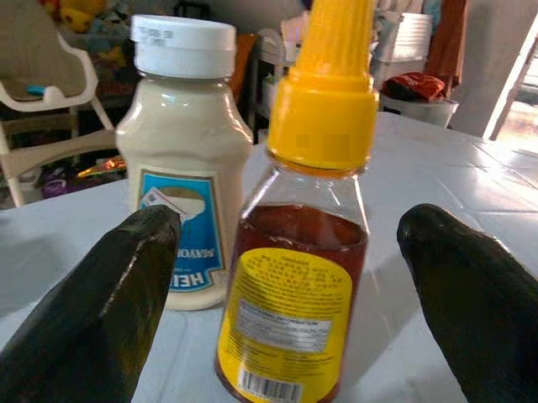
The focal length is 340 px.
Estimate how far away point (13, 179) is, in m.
1.25
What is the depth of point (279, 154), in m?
0.10
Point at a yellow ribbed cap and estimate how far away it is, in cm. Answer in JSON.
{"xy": [322, 128], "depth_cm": 9.4}
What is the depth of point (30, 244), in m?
0.21
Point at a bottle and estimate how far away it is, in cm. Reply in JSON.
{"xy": [183, 138], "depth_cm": 14.0}
